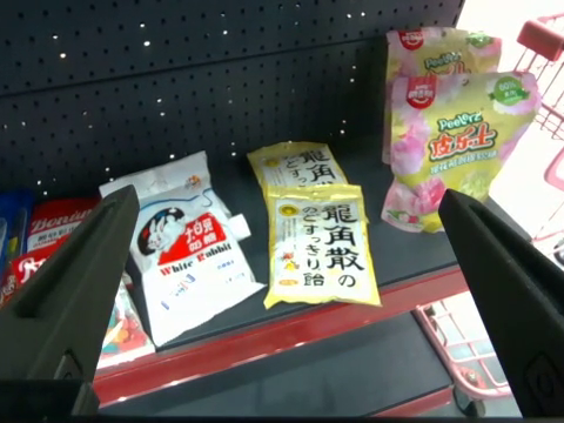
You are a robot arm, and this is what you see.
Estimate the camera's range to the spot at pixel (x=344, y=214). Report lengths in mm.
522
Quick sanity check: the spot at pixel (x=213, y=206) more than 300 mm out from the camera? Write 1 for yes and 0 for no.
1
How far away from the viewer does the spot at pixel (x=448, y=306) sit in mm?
879
